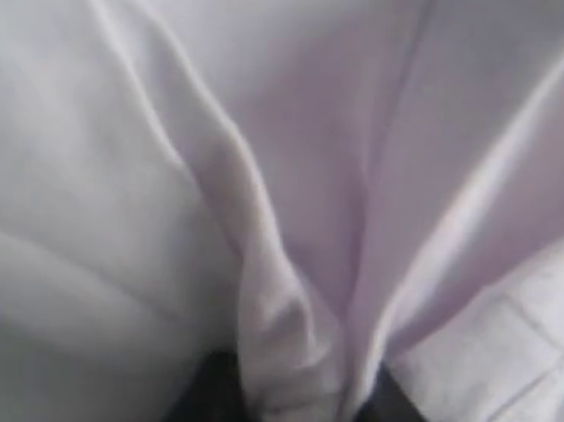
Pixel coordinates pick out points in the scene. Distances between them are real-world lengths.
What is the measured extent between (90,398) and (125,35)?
2.11 inches

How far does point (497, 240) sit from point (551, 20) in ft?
0.12

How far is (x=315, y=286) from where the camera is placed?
11.7cm

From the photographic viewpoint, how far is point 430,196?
11.6cm

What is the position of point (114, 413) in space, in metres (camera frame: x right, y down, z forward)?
(-0.025, 0.031, 0.114)

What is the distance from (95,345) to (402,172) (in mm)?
53

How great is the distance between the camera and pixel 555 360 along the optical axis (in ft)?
0.41

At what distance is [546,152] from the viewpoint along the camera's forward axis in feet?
0.40

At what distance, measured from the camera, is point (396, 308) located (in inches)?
4.57

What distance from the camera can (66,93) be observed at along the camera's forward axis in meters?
0.10

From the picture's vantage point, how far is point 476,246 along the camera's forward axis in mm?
121

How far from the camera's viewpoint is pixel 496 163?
0.384 ft

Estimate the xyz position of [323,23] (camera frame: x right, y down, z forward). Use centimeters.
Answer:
(0.6, -2.8, 11.0)

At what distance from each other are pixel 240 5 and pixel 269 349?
1.98 inches

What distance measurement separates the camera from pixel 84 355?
0.364ft

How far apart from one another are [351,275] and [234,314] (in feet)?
0.06

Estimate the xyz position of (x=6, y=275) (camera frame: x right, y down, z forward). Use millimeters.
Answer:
(-38, 9, 105)

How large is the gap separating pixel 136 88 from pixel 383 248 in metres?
0.04
